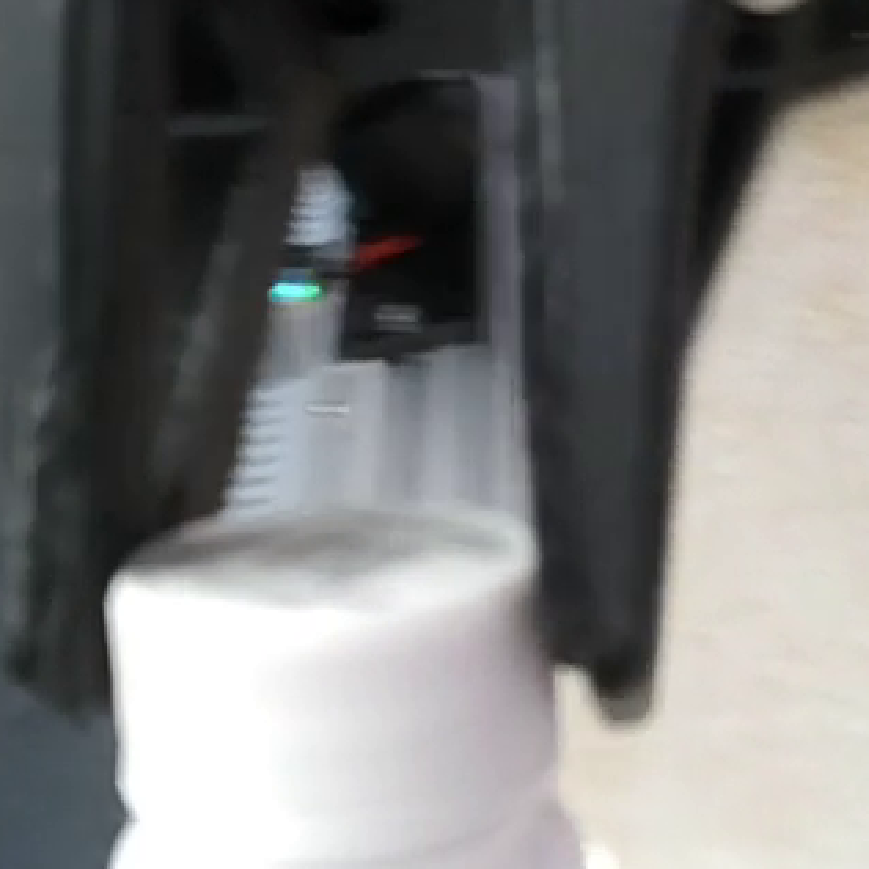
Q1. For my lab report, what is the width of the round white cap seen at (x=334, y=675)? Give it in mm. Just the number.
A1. 24

